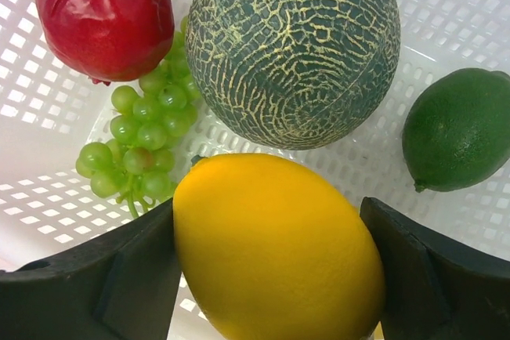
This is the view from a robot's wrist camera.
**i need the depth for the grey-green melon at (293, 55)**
From where the picture was taken, the grey-green melon at (293, 55) is about 14.5cm away.

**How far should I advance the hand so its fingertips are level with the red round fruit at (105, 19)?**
The approach-axis offset between the TCP and the red round fruit at (105, 19) is 8.4cm.

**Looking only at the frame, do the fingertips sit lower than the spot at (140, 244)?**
Nope.

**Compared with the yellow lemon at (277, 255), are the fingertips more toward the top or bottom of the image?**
The fingertips are nearer the top of the image than the yellow lemon at (277, 255).

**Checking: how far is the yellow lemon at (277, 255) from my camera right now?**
The depth of the yellow lemon at (277, 255) is 9.8cm.

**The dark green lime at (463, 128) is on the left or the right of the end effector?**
Aligning the TCP with the dark green lime at (463, 128) requires a shift to the right.

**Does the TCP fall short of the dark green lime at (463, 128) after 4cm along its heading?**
yep

